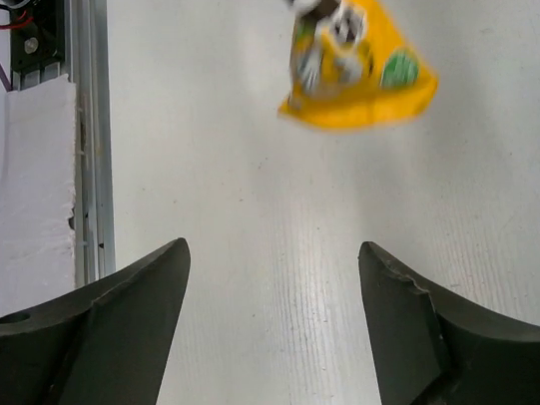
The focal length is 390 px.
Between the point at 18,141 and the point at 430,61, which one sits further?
the point at 18,141

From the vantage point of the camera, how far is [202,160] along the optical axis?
0.356m

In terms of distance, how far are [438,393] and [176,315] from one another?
0.091m

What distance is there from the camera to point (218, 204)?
342mm

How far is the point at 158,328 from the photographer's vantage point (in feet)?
0.381

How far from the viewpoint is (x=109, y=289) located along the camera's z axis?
0.095 metres

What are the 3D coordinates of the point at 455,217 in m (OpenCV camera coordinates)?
(0.132, 0.011, 0.271)

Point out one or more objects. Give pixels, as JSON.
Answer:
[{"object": "yellow packet", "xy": [354, 73]}]

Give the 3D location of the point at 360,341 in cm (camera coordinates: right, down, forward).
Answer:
(6.6, 10.1, 27.9)

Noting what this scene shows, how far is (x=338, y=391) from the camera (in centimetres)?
27.8

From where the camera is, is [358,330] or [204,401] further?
[204,401]

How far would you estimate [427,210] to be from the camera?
27.9 centimetres

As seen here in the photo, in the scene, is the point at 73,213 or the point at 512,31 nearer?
the point at 512,31

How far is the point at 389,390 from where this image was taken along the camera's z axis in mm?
105

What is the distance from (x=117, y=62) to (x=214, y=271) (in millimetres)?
249

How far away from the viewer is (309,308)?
297 mm

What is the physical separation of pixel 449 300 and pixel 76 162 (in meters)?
0.408

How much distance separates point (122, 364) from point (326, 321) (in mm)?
219
